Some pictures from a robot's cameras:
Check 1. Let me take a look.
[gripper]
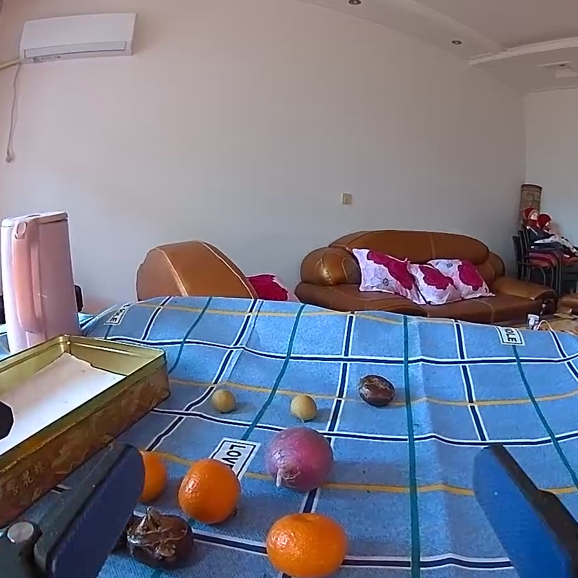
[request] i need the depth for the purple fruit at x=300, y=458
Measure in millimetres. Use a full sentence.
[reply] Relative to the camera, the purple fruit at x=300, y=458 sits at a depth of 276 mm.
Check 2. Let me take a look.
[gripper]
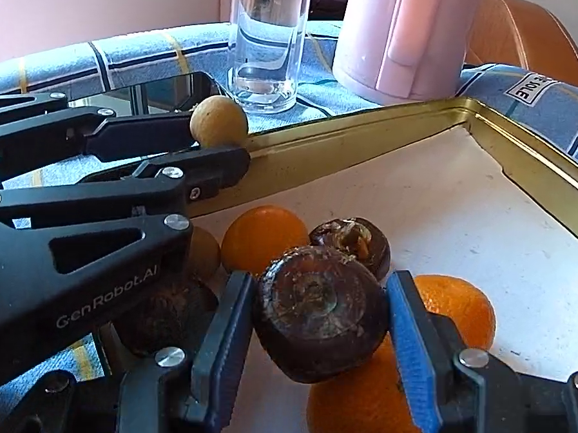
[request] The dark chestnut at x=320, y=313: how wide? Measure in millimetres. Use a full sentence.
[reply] The breadth of the dark chestnut at x=320, y=313 is about 39 mm.
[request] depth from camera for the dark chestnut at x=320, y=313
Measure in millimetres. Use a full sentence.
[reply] The dark chestnut at x=320, y=313 has a depth from the camera of 106 mm.
